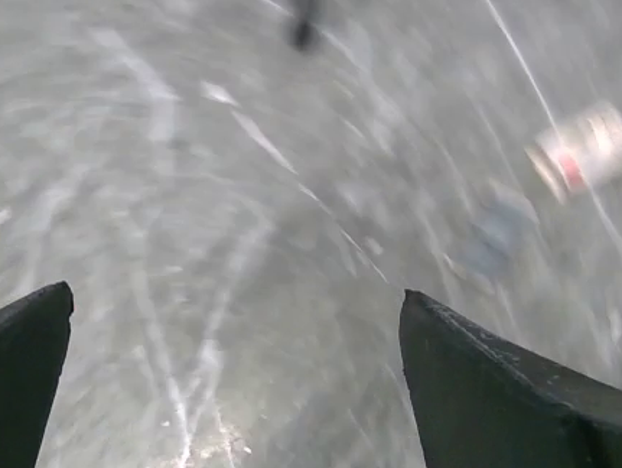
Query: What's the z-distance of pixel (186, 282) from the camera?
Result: Around 14.0 in.
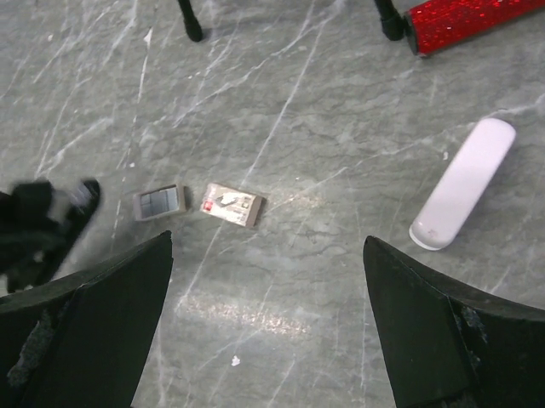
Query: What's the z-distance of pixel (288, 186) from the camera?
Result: Around 12.7 in.
